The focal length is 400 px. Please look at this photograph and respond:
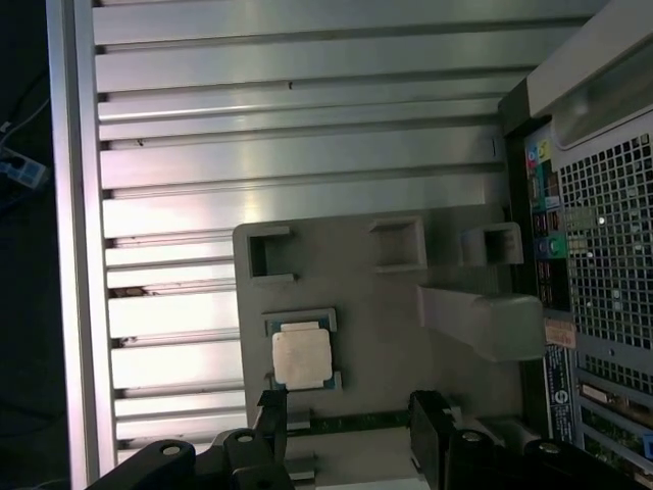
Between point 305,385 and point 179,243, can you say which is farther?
point 179,243

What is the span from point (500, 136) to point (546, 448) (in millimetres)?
284

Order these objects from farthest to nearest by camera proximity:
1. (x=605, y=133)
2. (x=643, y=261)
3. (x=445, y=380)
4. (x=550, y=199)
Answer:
1. (x=445, y=380)
2. (x=550, y=199)
3. (x=605, y=133)
4. (x=643, y=261)

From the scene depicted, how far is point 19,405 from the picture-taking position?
108.9cm

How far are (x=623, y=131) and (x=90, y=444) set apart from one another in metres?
0.42

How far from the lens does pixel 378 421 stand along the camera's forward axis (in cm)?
30.8

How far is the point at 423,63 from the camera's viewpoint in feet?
1.08

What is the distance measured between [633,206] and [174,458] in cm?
24.2

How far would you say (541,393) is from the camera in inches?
12.07

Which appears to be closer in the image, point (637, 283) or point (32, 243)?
point (637, 283)

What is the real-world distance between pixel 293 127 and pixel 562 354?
267 millimetres

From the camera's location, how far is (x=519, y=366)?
316 mm

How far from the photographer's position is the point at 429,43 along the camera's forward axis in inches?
13.05

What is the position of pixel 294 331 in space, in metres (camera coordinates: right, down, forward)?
(-0.024, 0.060, 0.300)

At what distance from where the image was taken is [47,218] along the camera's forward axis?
3.621 ft

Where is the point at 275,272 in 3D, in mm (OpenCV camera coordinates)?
(-39, 17, 316)

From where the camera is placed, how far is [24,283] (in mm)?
1095

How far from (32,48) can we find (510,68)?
133.9 centimetres

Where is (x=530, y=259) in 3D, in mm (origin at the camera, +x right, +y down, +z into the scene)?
(158, 8, 311)

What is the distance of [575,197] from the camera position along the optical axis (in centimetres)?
25.7

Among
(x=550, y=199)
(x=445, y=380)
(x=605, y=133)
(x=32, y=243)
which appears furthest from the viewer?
(x=32, y=243)

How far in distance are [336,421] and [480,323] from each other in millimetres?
171

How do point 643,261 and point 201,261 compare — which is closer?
point 643,261
